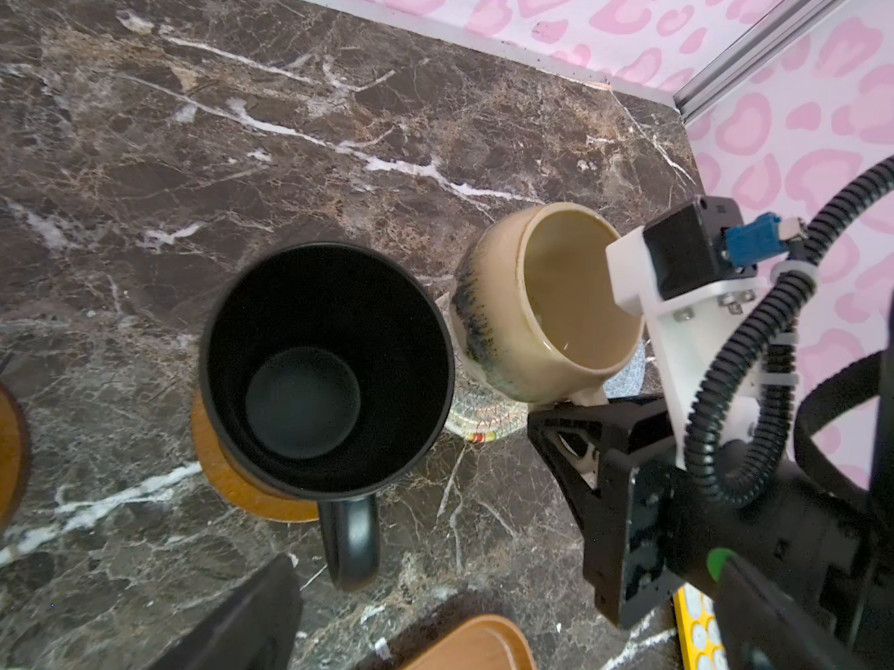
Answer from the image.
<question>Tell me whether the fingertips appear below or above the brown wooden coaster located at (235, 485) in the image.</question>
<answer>In the image, the fingertips are below the brown wooden coaster located at (235, 485).</answer>
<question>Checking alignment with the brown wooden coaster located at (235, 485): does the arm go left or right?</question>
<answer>The brown wooden coaster located at (235, 485)? left.</answer>
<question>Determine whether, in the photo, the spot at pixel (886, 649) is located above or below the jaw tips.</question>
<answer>In the photo, the spot at pixel (886, 649) is below the jaw tips.</answer>
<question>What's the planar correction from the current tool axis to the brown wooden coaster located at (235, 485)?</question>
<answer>Shift 130 mm left and 73 mm down.</answer>
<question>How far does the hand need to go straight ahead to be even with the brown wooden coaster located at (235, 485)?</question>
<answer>101 mm more.</answer>
